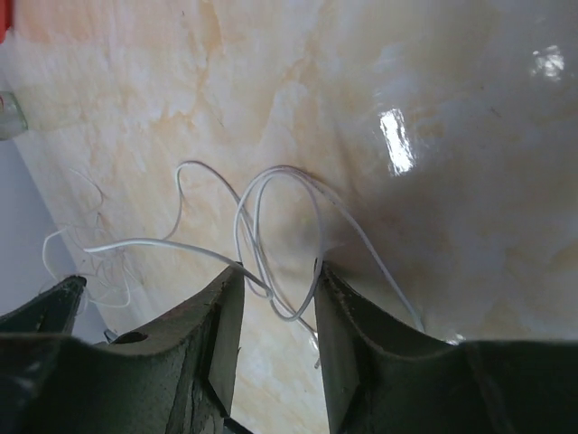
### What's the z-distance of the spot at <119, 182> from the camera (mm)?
301 mm

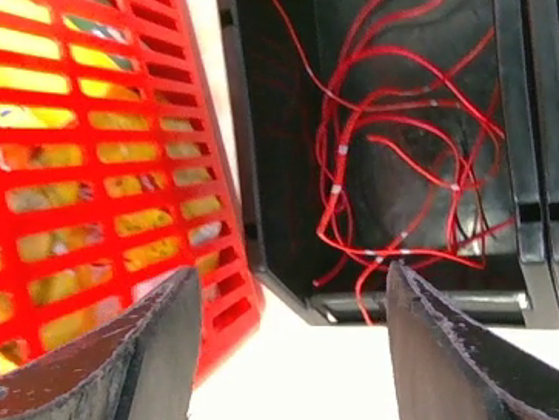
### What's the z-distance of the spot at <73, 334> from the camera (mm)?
218 mm

